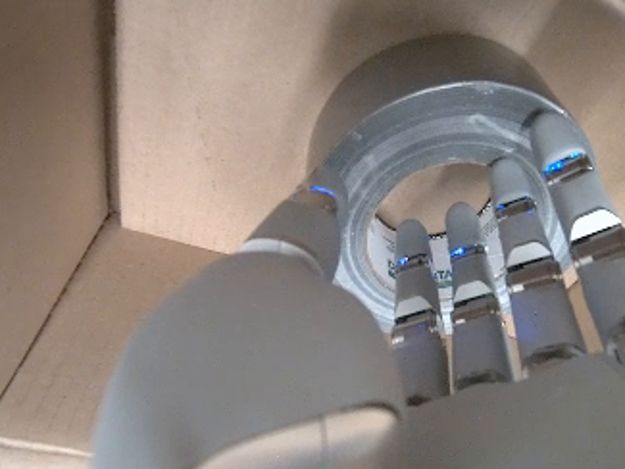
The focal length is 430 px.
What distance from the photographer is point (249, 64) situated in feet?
0.682

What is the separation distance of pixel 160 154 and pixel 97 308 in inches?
3.17

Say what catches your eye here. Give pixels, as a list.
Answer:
- tape (420, 102)

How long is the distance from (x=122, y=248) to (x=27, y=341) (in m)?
0.069

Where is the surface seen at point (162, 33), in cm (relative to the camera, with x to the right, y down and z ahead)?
(-6.2, -7.8, 20.2)

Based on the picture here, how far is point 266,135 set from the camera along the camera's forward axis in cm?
23.0

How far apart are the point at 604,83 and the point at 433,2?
0.091 metres

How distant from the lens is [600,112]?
0.656 ft

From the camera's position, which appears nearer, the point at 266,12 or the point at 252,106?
the point at 266,12

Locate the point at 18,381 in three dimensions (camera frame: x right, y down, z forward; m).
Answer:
(-0.128, 0.061, 0.205)

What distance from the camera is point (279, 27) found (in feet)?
0.642

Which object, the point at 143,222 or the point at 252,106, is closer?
the point at 252,106

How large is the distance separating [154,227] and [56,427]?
114 millimetres

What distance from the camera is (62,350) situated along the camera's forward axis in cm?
21.8

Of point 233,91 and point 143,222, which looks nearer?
point 233,91

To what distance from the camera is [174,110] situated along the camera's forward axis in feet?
0.741

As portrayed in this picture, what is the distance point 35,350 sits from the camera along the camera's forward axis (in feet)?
0.707

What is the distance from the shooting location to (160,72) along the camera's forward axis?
0.214 m
